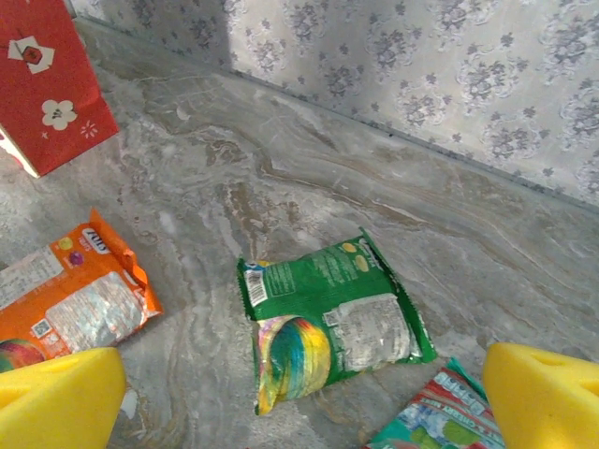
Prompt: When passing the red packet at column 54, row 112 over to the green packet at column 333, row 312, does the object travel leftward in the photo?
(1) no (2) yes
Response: (1) no

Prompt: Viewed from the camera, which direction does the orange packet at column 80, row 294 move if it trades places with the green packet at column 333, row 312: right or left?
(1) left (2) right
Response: (2) right

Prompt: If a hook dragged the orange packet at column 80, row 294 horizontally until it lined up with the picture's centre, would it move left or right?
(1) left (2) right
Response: (2) right

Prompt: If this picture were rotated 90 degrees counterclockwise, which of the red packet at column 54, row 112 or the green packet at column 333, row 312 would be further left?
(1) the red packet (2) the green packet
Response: (1) the red packet

